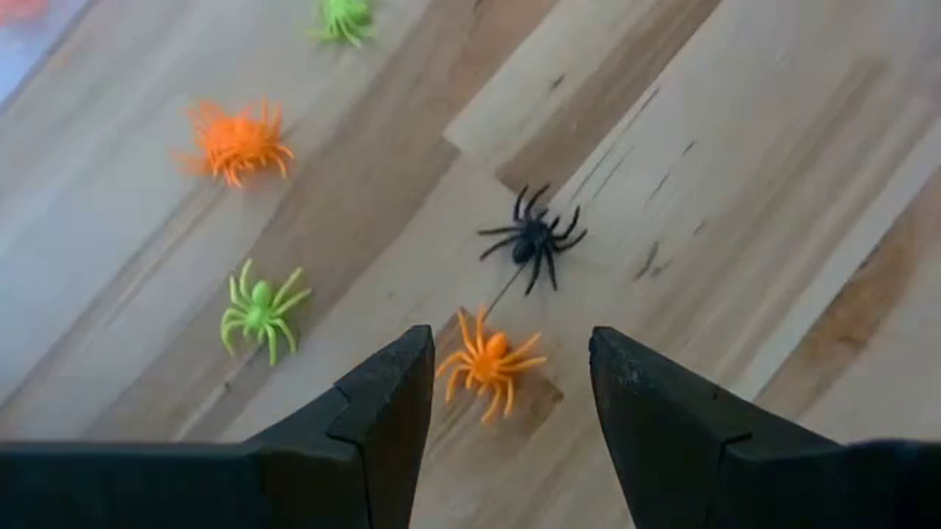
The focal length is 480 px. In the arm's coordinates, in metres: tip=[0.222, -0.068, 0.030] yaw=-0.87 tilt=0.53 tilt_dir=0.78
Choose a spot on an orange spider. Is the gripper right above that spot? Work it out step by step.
Orange spider: pixel (490, 362)
Spot straight below the gripper: (512, 351)
Gap right in the picture ≈ -0.007 m
Gap up in the picture ≈ -0.003 m
Picture right, in the arm's axes = (cos(yaw), sin(yaw)) = (cos(-0.87), sin(-0.87)) = (0.645, -0.764)
Picture up, in the arm's axes = (-sin(yaw), cos(yaw)) = (0.764, 0.645)
Move = gap right * picture right + gap up * picture up = -0.007 * (0.645, -0.764) + (-0.003) * (0.764, 0.645) = (-0.007, 0.003) m
Target = tip + move = (0.222, -0.068) + (-0.007, 0.003) = (0.215, -0.065) m
Length of the move = sqrt((-0.007)^2 + 0.003^2) = 0.008 m
Lined up (within 0.02 m)? 0.008 < 0.02, so yes
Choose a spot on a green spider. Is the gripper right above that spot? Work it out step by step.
Green spider: pixel (260, 310)
Spot straight below the gripper: (512, 351)
Gap right in the picture ≈ -0.084 m
Gap up in the picture ≈ 0.013 m
Picture right, in the arm's axes = (cos(yaw), sin(yaw)) = (cos(-0.87), sin(-0.87)) = (0.645, -0.764)
Picture up, in the arm's axes = (-sin(yaw), cos(yaw)) = (0.764, 0.645)
Move = gap right * picture right + gap up * picture up = -0.084 * (0.645, -0.764) + 0.013 * (0.764, 0.645) = (-0.044, 0.073) m
Target = tip + move = (0.222, -0.068) + (-0.044, 0.073) = (0.178, 0.005) m
Length of the move = sqrt((-0.044)^2 + 0.073^2) = 0.085 m
Lined up (within 0.02 m)? 0.085 >= 0.02, so no
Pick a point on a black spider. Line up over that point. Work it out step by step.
Black spider: pixel (532, 241)
Spot straight below the gripper: (512, 351)
Gap right in the picture ≈ 0.008 m
Gap up in the picture ≈ 0.035 m
Picture right, in the arm's axes = (cos(yaw), sin(yaw)) = (cos(-0.87), sin(-0.87)) = (0.645, -0.764)
Picture up, in the arm's axes = (-sin(yaw), cos(yaw)) = (0.764, 0.645)
Move = gap right * picture right + gap up * picture up = 0.008 * (0.645, -0.764) + 0.035 * (0.764, 0.645) = (0.032, 0.016) m
Target = tip + move = (0.222, -0.068) + (0.032, 0.016) = (0.254, -0.052) m
Length of the move = sqrt(0.032^2 + 0.016^2) = 0.036 m
Lined up before moving (within 0.02 m)? 0.036 >= 0.02, so no
